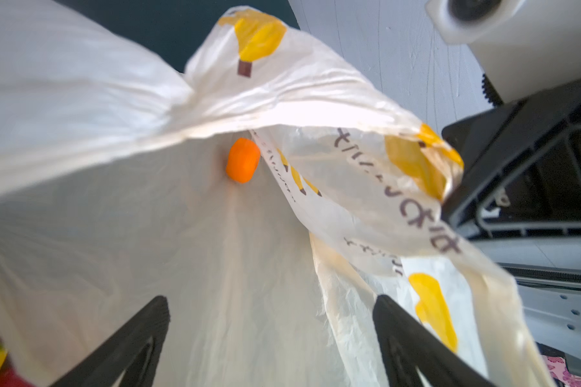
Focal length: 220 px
**Which way does the plastic bag at pixel (126, 222) travel if it's shoved outward, away from the photo's middle, left or right?**
Left

**Which side edge, right or left, would the plastic bag at pixel (126, 222) leave the frame through if it took the longest horizontal path out?**
Right

